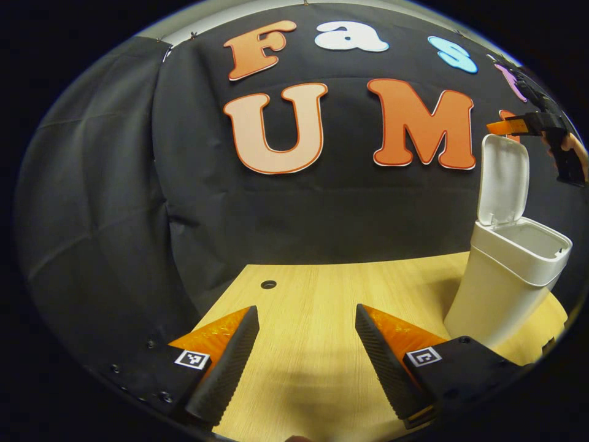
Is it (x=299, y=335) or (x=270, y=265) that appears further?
(x=270, y=265)

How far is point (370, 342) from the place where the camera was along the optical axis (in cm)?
9.7

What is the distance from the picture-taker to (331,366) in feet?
0.97

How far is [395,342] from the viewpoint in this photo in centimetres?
7.8

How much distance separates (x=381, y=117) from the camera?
457mm

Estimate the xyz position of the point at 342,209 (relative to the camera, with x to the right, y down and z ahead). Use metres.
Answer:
(0.148, -0.041, 0.600)

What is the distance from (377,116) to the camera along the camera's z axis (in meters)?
0.46

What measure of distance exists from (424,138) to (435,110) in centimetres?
12.5

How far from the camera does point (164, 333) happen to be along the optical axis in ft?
1.52

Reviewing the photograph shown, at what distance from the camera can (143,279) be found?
1.421ft

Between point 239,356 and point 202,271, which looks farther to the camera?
point 202,271

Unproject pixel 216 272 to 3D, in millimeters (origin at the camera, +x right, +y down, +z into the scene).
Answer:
(-301, 223, 687)

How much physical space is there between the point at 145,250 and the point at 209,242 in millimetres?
252

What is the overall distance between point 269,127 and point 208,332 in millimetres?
589

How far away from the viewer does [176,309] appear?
527 mm

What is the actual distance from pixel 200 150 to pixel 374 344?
0.68 meters

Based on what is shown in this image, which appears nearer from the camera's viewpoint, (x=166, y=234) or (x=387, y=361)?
(x=387, y=361)
